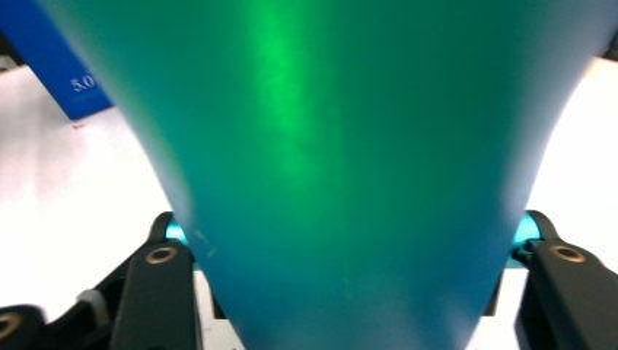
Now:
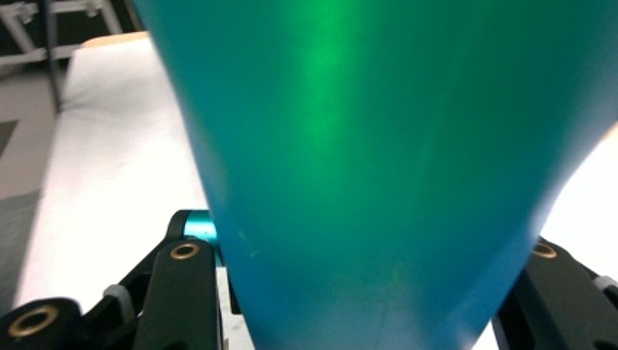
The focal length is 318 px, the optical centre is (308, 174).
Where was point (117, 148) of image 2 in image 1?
out of view
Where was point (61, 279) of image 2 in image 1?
out of view
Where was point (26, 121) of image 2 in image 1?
out of view
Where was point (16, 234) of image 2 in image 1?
out of view
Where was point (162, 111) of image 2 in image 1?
[25, 137]
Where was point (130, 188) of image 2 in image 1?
out of view
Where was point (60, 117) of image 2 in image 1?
out of view
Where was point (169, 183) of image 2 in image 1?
[25, 211]
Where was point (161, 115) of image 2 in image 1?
[23, 142]
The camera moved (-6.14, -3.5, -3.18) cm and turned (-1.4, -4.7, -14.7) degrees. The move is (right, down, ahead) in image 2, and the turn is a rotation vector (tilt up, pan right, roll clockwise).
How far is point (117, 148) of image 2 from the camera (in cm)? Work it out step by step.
Match in image 1: out of view, so can't triangulate
Depth by eye ≈ 29.7 cm
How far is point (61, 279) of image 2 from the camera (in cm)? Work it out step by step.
Match in image 1: out of view, so can't triangulate
Depth by eye ≈ 20.4 cm
